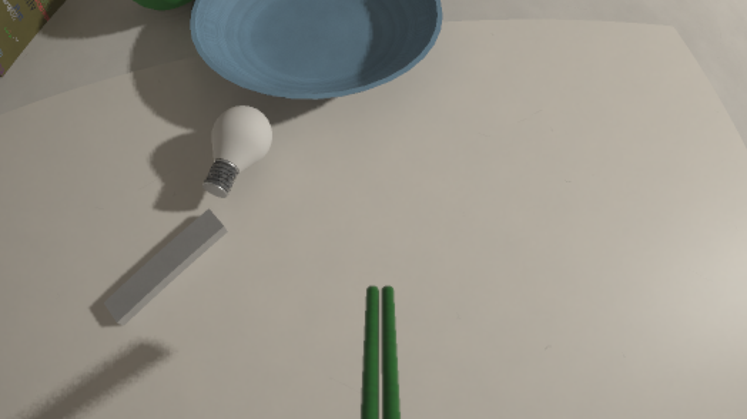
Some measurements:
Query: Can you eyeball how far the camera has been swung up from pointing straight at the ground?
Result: 24°
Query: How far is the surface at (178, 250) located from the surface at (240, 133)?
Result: 6.2 centimetres
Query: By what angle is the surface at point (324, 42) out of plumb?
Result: 90°
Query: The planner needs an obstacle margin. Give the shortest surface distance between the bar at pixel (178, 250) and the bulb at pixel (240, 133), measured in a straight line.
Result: 0.7 centimetres
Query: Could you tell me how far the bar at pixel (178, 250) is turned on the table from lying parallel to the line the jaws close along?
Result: 46°
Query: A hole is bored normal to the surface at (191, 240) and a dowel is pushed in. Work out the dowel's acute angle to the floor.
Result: 89°
